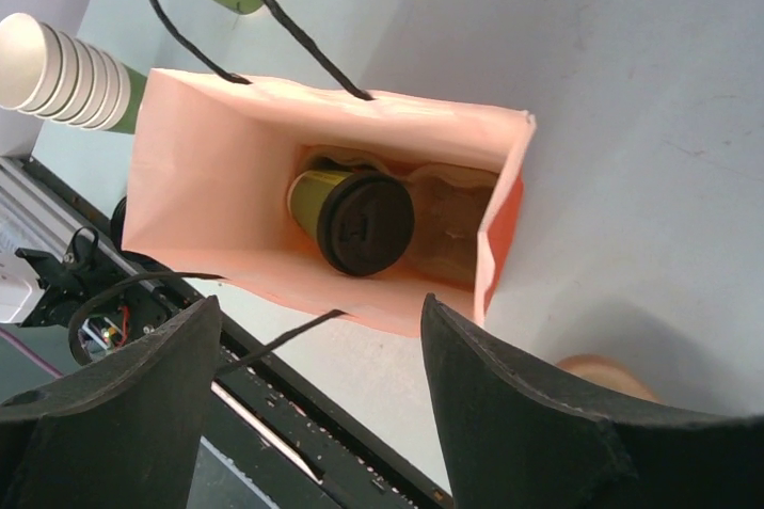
Guess how far the orange paper bag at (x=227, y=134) is from the lens. Give it in centimetres.
34.3 centimeters
Fingertips to the cup at (x=22, y=58): how far in centimetres?
44.8 centimeters
What is the remaining forward travel for the fingers to reach the black lid at (x=365, y=223) in centimetres?
17.7 centimeters
Align with the orange paper bag: left or right?
left
